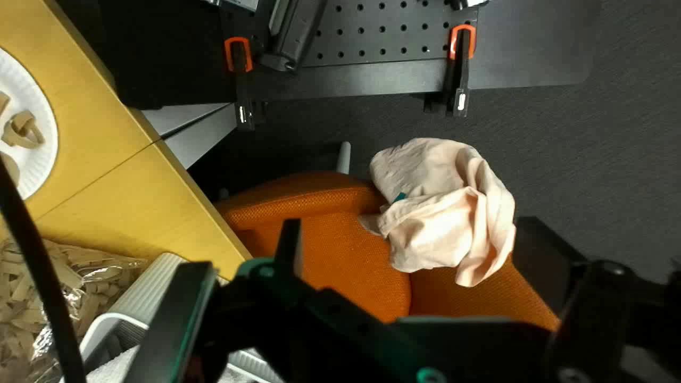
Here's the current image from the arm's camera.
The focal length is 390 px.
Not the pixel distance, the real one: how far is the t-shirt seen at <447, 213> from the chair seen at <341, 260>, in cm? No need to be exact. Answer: Around 47 cm.
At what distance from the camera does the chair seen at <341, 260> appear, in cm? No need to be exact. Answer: 93 cm or so.
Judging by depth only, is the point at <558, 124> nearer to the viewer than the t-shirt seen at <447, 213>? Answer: no
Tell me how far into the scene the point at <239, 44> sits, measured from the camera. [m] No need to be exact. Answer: Somewhere near 0.45 m.
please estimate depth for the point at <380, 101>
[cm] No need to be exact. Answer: About 131 cm.
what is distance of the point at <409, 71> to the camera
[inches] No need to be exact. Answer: Around 19 in.
